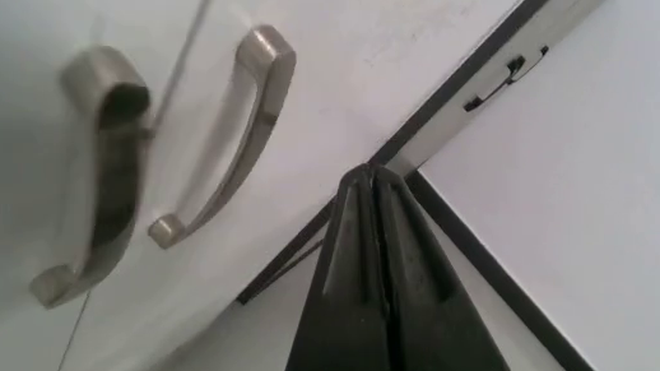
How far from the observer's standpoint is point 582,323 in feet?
3.549

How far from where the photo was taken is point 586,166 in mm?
1015

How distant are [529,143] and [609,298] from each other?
1.454 feet

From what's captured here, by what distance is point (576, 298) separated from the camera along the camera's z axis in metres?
1.082

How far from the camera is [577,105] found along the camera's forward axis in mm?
1003

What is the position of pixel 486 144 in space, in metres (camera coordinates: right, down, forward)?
(0.433, -0.113, 1.155)

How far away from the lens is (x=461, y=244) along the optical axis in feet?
4.071

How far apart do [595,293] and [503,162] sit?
410 mm

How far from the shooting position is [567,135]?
3.373 ft

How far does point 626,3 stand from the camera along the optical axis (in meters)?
0.910

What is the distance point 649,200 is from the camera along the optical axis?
0.948m

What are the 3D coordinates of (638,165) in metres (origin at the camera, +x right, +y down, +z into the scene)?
(0.716, -0.047, 0.948)

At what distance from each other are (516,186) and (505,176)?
0.041 m

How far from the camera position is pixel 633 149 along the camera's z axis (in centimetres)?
95.0

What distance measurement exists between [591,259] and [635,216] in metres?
0.148

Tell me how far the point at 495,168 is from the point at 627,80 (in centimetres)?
36.3

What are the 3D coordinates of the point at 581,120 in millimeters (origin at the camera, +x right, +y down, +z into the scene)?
(612, -158, 1003)

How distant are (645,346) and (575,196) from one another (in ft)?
1.327
